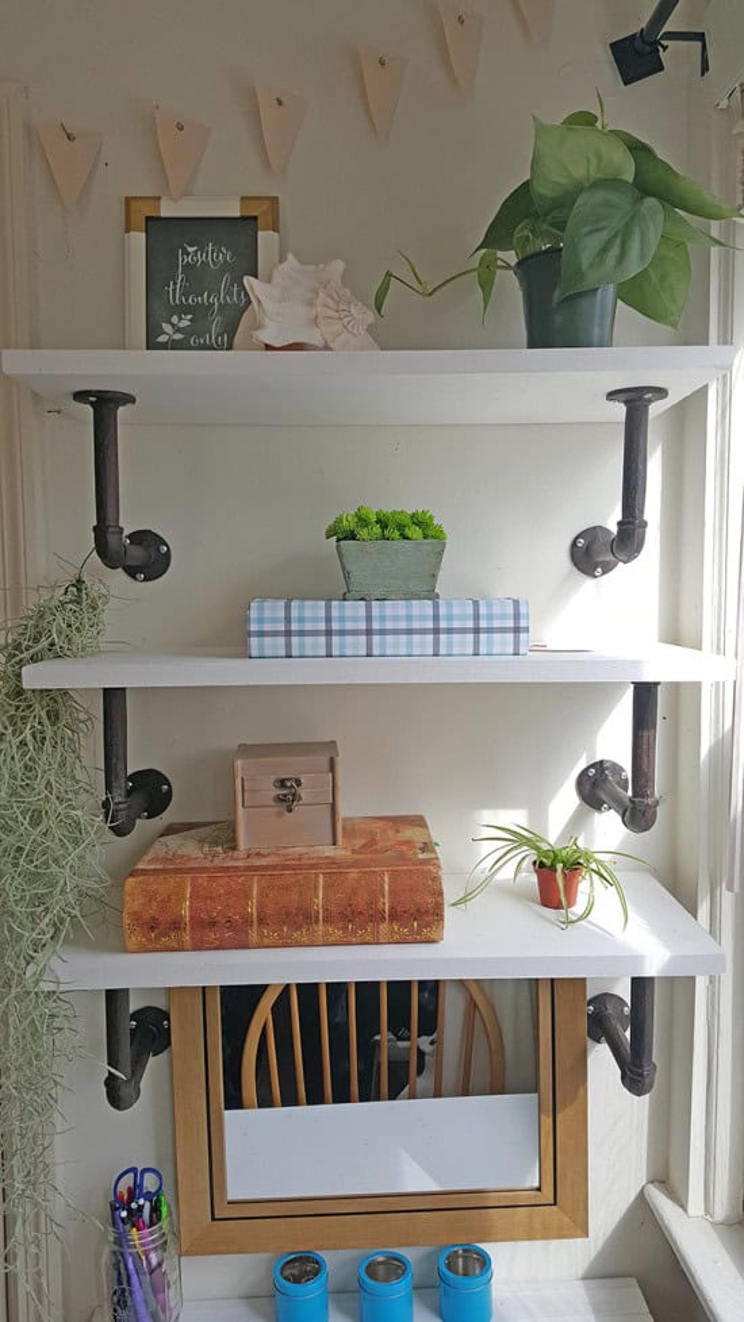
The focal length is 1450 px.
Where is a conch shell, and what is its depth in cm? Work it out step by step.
Location: (305, 310)
Edges: (252, 303), (374, 318)
Apparent size = √((374 − 252)² + (318 − 303)²) = 123 px
Actual size ≈ 12.2 cm
Depth = focal length × actual size / apparent size = 1450 × 12.2 / 123 = 143.8 cm
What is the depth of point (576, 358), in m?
1.361
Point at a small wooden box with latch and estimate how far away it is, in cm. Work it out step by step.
Location: (287, 795)
Edges: (264, 848), (309, 744)
Apparent size = √((309 − 264)² + (848 − 744)²) = 113 px
Actual size ≈ 11.6 cm
Depth = focal length × actual size / apparent size = 1450 × 11.6 / 113 = 148.8 cm
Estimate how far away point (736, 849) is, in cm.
151.9
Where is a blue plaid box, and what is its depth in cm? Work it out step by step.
Location: (388, 627)
Edges: (248, 630), (526, 627)
Apparent size = √((526 − 248)² + (630 − 627)²) = 278 px
Actual size ≈ 27.2 cm
Depth = focal length × actual size / apparent size = 1450 × 27.2 / 278 = 141.9 cm
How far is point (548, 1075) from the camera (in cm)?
162.0
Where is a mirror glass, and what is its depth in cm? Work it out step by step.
Location: (378, 1088)
Edges: (223, 1094), (548, 1083)
Apparent size = √((548 − 223)² + (1094 − 1083)²) = 325 px
Actual size ≈ 36.3 cm
Depth = focal length × actual size / apparent size = 1450 × 36.3 / 325 = 162.0 cm
